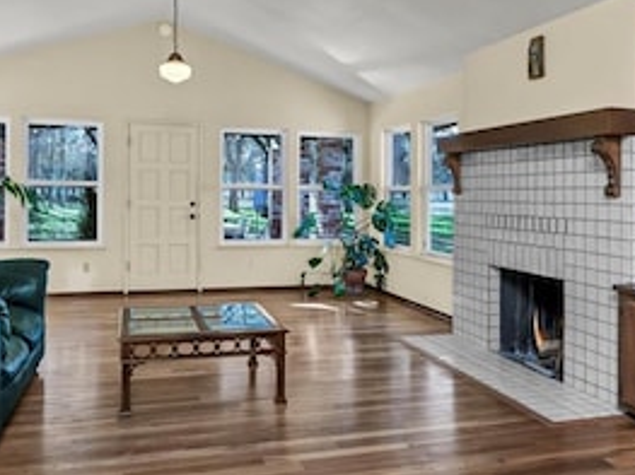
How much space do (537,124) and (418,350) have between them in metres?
1.97

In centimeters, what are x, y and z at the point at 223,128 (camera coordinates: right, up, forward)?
(-114, 134, 807)

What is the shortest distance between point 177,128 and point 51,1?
2.37m

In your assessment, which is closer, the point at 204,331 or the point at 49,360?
the point at 204,331

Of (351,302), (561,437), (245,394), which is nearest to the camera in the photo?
(561,437)

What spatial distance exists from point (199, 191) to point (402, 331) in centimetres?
331

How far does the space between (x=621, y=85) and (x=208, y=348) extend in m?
3.54

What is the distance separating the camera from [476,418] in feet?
12.2

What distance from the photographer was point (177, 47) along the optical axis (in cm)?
774

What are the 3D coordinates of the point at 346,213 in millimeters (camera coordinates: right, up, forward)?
(348, 310, 7951)

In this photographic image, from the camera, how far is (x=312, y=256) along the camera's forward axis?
8.40 m

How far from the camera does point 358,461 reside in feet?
10.3

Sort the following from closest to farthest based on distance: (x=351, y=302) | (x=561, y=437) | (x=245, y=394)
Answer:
(x=561, y=437), (x=245, y=394), (x=351, y=302)

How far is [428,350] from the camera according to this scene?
5.19 meters

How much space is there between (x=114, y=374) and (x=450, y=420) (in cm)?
224

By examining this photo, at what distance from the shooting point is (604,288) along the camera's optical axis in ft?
13.0

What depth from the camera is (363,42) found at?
605cm

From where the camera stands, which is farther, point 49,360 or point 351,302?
point 351,302

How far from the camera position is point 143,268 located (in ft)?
26.0

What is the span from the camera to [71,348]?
528cm

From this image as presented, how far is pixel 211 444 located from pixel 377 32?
3782 mm

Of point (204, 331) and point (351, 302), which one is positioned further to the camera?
point (351, 302)

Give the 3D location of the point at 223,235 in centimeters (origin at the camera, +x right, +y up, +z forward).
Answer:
(-115, 5, 818)
